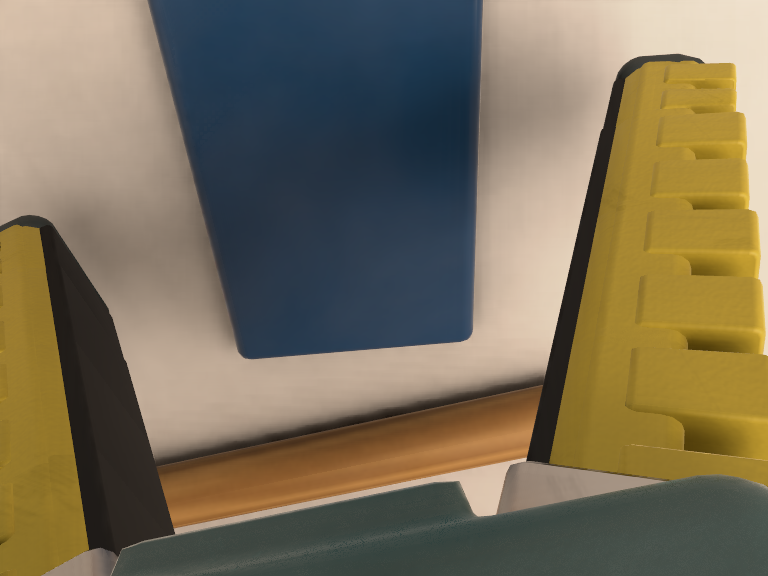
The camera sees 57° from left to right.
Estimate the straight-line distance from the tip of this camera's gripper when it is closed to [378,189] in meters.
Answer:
0.025

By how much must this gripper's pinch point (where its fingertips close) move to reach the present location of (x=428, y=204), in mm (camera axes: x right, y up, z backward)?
(19, 3, -26)

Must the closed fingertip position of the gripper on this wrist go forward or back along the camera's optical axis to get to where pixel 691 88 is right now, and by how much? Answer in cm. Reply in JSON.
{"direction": "back", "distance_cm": 2.8}

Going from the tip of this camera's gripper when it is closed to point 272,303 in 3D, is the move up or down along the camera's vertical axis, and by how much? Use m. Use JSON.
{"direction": "down", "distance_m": 0.021}

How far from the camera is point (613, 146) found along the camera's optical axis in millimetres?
106

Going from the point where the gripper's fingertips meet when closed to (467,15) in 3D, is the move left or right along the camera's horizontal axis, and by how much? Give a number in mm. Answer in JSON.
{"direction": "right", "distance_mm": 25}

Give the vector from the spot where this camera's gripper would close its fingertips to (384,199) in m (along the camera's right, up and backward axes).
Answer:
(0.009, 0.004, -0.025)

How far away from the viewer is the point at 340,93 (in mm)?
147

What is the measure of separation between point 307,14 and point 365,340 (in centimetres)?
8.7

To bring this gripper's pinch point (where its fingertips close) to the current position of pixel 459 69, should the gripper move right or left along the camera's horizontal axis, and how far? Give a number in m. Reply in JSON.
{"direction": "right", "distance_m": 0.025}

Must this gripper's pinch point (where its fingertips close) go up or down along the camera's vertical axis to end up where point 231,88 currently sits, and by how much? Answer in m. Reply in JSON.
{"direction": "up", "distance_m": 0.024}

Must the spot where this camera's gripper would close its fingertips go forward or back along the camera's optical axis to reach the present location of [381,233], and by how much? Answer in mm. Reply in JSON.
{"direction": "forward", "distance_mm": 30}

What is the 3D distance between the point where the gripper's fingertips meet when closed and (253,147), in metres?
0.028

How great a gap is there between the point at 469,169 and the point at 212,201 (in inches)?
2.34

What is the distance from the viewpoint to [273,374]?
0.208 metres

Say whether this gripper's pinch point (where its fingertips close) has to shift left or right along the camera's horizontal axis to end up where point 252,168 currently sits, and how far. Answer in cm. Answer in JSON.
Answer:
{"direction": "left", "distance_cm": 2.0}

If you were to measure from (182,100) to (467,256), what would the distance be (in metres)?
0.076

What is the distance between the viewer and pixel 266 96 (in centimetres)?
14.6

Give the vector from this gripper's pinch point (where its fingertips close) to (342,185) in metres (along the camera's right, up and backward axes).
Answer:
(-0.001, 0.007, -0.022)

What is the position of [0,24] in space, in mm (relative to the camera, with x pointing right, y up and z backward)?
(-77, 53, -142)
